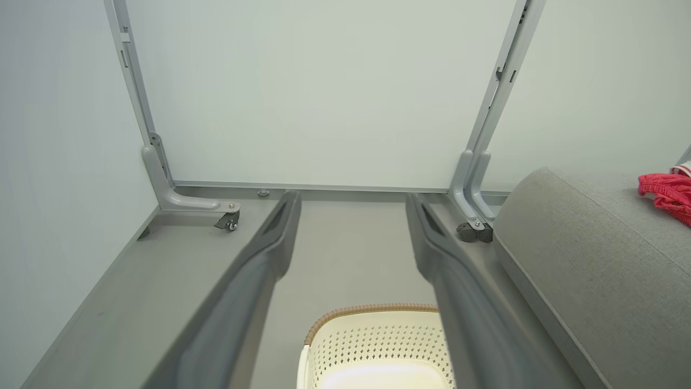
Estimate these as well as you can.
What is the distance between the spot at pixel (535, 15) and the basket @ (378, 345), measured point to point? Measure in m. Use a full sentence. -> A string stretched from the spot at pixel (535, 15) to the basket @ (378, 345) would measure 0.892 m.
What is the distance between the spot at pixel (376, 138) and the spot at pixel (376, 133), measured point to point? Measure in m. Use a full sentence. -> A string stretched from the spot at pixel (376, 138) to the spot at pixel (376, 133) would measure 0.014 m.
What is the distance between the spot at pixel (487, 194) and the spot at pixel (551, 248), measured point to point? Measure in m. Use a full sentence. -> A string stretched from the spot at pixel (487, 194) to the spot at pixel (551, 248) would measure 0.476 m.
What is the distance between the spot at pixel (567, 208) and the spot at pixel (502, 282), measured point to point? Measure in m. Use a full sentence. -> A string stretched from the spot at pixel (567, 208) to the spot at pixel (502, 282) would measure 0.286 m.
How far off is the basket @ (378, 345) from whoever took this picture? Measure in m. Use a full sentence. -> The basket @ (378, 345) lies at roughly 0.487 m from the camera.
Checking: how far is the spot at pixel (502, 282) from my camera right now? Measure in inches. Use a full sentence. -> The distance between the lens and the spot at pixel (502, 282) is 27.8 in.
